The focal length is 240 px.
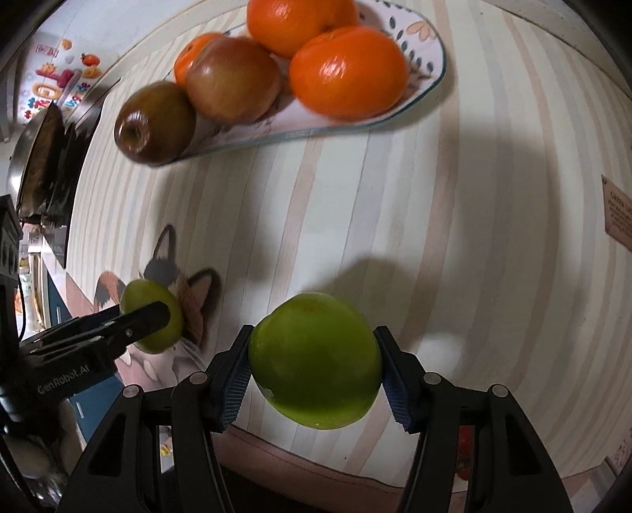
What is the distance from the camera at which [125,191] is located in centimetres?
22.1

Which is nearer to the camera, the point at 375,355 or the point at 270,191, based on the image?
the point at 375,355

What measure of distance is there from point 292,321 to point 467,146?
140 mm

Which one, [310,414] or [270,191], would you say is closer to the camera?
[310,414]

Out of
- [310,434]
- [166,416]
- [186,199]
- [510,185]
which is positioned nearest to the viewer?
[166,416]

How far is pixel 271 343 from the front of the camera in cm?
9.1

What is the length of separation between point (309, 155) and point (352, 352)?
12.1 cm

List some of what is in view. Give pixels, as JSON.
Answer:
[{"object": "brown label", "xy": [618, 217]}]

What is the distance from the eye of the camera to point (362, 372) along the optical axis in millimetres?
85

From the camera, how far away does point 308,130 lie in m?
0.118

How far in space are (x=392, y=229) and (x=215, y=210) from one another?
4.97 inches

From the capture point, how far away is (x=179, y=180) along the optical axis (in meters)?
0.185

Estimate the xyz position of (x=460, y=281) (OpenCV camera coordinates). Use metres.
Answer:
(0.081, 0.008, 0.118)

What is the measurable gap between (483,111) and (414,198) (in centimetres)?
8.8

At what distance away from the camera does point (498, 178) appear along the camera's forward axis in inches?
4.27

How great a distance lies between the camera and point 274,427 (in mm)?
156

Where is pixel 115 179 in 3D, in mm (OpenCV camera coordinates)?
(-275, -123, 235)

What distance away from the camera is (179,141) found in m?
0.130
